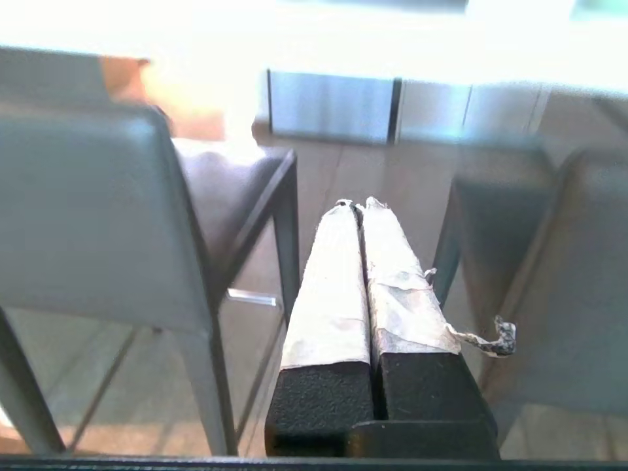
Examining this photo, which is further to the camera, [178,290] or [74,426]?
[74,426]

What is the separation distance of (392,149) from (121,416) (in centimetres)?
164.4

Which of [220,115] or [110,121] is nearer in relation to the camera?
[110,121]

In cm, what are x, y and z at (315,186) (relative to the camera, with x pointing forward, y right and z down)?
(185.6, 1.0, -21.5)

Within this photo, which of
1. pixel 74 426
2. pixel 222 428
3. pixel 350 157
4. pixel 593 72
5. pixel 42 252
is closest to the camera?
pixel 593 72

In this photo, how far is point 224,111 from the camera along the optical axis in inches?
97.70

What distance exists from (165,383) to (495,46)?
999 mm

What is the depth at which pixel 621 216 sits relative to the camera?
0.943 feet

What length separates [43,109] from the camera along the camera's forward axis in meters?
0.333

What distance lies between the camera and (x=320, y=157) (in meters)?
2.049

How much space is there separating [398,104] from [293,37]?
1.917 metres

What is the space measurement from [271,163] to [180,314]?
0.363m

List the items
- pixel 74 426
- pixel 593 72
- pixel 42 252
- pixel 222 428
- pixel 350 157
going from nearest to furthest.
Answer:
pixel 593 72 < pixel 42 252 < pixel 222 428 < pixel 74 426 < pixel 350 157

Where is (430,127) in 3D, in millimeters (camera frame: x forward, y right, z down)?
(2190, 606, -560)

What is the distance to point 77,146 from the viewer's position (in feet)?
1.116

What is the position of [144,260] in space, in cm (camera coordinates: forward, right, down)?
(40.8, -16.1, 2.4)

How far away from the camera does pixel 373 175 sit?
6.263 ft

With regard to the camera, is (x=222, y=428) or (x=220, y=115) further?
(x=220, y=115)

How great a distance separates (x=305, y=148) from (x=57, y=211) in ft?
5.935

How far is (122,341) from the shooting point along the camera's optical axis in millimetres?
1135

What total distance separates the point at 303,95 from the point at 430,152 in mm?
692

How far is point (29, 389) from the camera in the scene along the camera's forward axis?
0.653 metres

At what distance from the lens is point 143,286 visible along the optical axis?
0.432 m
